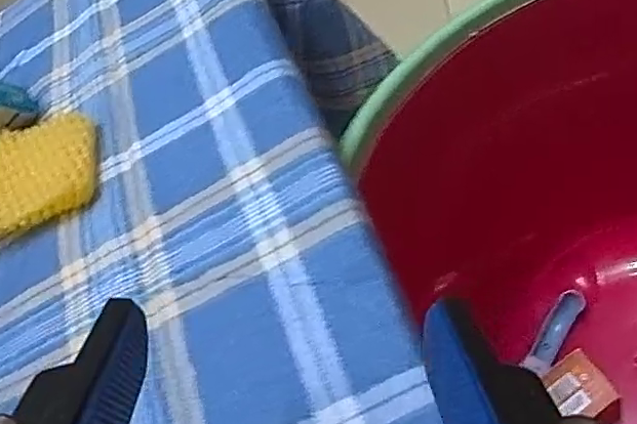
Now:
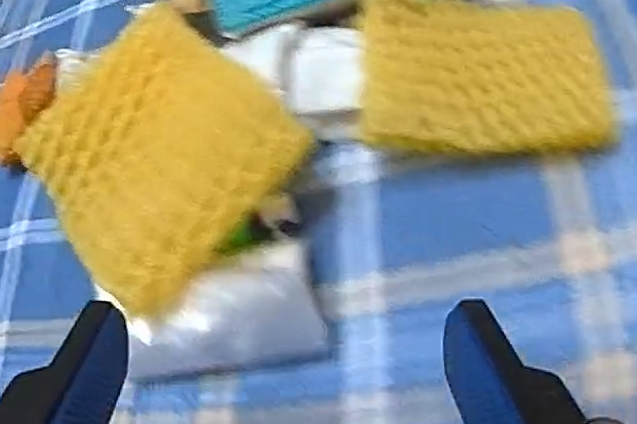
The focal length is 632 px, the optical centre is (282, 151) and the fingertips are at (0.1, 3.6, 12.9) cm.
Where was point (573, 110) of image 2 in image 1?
[55, 186]
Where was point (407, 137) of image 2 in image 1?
out of view
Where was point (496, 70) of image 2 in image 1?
[19, 174]
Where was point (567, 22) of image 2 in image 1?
[68, 123]
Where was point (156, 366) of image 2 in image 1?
out of view
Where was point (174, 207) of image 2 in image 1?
out of view
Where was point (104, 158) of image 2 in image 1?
out of view
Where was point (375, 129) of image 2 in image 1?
out of view
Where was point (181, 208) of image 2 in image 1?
out of view
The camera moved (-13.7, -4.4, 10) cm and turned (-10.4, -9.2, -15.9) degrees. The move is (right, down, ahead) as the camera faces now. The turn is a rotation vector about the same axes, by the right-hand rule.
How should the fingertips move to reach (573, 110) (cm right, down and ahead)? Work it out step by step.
Same point in image 1: (55, 186)
Lens distortion: too large to triangulate
Depth: about 17.5 cm
Right of the camera: about 8.7 cm
Down from the camera: about -1.3 cm
Offset = (right, down, depth) - fingertips = (8.7, -1.3, 17.5) - (0.1, 3.6, 12.9) = (8.6, -4.9, 4.6) cm
Between the fingers? no
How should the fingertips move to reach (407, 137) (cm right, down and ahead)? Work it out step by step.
Same point in image 1: out of view, so can't triangulate
Depth: about 18.6 cm
Right of the camera = (x - centre x) * depth / focal length = (407 - 282) * 18.6 / 632 = 3.7 cm
Down from the camera = (y - centre y) * depth / focal length = (137 - 151) * 18.6 / 632 = -0.4 cm
Offset = (right, down, depth) - fingertips = (3.7, -0.4, 18.6) - (0.1, 3.6, 12.9) = (3.6, -4.0, 5.7) cm
Between the fingers? no
